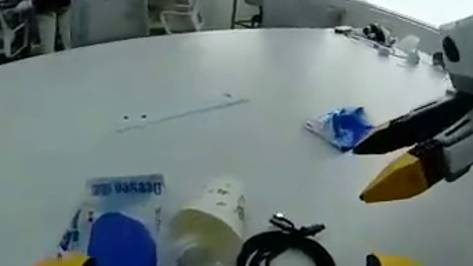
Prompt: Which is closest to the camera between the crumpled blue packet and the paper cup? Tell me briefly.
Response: The paper cup, it seems.

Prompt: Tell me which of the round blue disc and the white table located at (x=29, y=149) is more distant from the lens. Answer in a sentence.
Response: The white table is the farther one.

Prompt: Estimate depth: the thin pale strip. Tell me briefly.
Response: Close to 21.7 in.

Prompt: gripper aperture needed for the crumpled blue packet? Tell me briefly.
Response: Something like 3.1 in.

